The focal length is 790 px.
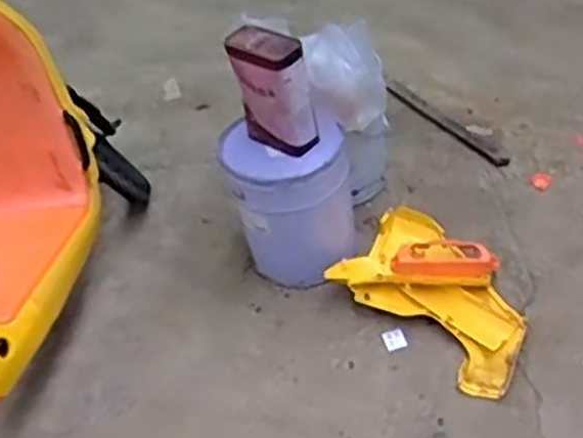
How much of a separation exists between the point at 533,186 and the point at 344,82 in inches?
25.43

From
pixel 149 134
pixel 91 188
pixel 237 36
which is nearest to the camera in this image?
pixel 237 36

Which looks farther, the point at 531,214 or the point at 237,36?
the point at 531,214

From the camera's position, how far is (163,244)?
2172 millimetres

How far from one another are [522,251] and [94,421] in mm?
1052

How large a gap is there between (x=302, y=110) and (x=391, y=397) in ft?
2.143

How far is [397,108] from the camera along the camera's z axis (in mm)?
2393

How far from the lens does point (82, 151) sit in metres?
1.897

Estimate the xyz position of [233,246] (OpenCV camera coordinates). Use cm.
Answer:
(-14.3, 7.0, 209.4)

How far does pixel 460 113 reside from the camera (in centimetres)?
240.4

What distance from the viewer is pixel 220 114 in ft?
8.435

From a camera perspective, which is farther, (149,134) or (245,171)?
(149,134)

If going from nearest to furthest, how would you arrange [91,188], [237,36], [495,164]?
[237,36], [91,188], [495,164]

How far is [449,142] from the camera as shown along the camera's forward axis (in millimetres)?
2334

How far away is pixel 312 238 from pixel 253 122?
1.045 ft

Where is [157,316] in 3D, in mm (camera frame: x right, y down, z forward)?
(-314, 234, 1978)

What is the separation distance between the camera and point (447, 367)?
1714 millimetres

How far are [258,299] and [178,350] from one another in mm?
218

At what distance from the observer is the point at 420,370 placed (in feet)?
5.659

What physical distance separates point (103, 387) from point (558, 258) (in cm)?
110.2

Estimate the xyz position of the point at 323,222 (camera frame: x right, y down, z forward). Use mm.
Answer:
(82, 9, 1945)

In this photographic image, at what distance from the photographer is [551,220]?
2003 millimetres

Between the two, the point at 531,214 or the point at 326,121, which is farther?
the point at 531,214
